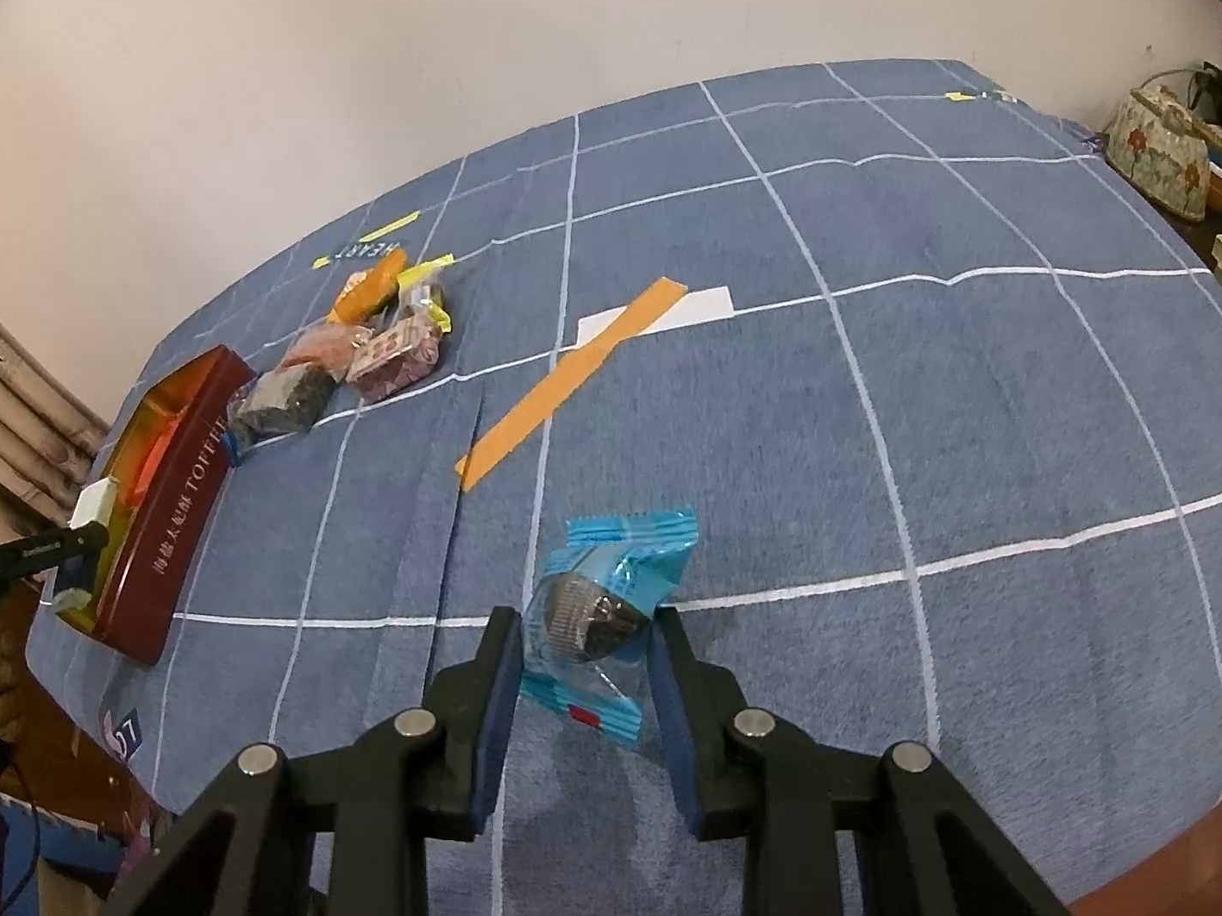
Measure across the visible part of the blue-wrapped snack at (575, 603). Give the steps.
True span ≈ 2.7 cm
Edges: (534, 591), (649, 625)
Apparent span = √((649 - 534)² + (625 - 591)²) = 120 px
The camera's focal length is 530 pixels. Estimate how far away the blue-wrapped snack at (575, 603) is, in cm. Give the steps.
Depth = focal length · true span / apparent span = 530 · 2.7 / 120 = 11.9 cm
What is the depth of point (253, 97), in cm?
39.0
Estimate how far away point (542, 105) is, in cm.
43.3
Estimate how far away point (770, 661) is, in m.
0.14
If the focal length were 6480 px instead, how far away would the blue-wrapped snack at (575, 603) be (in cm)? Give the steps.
Depth = focal length · true span / apparent span = 6480 · 2.7 / 120 = 145.8 cm
